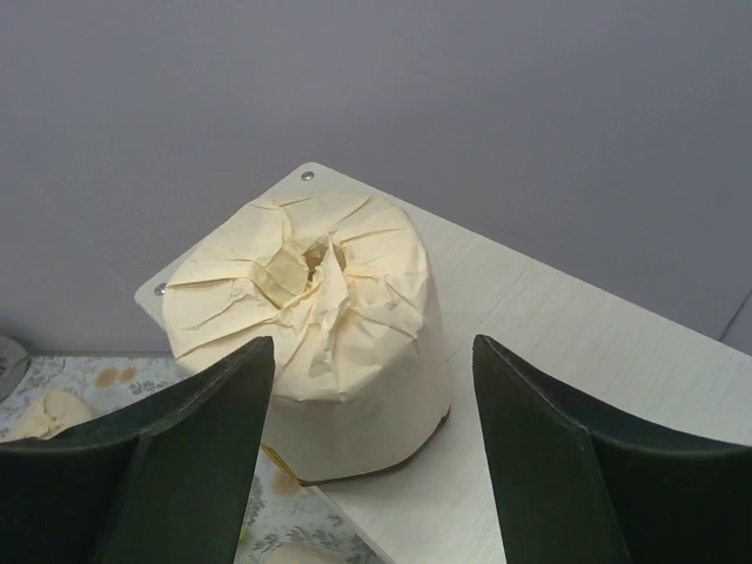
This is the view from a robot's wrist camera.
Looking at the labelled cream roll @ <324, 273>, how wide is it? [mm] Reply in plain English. The labelled cream roll @ <324, 273> is roughly 103 millimetres across.
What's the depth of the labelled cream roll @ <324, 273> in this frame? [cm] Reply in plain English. The z-distance from the camera to the labelled cream roll @ <324, 273> is 18.0 centimetres.
